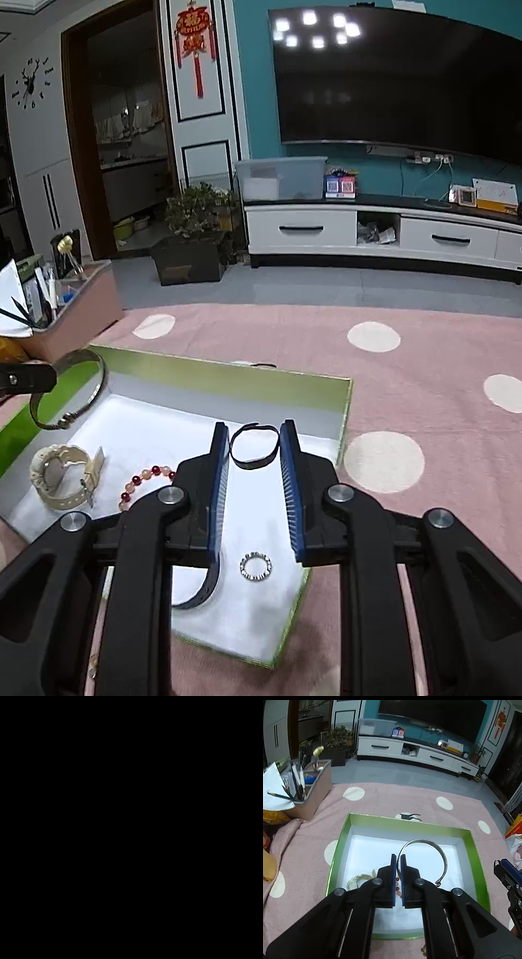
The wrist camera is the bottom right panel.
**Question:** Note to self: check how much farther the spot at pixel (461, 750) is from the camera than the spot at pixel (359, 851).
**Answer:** roughly 1305mm

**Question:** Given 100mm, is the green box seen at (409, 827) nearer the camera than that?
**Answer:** no

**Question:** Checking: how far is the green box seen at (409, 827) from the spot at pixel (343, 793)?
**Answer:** roughly 252mm

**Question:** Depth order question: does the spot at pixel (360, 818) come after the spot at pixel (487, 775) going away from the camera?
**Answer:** no

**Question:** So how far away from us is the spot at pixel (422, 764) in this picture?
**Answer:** roughly 1627mm

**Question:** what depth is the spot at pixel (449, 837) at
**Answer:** roughly 271mm

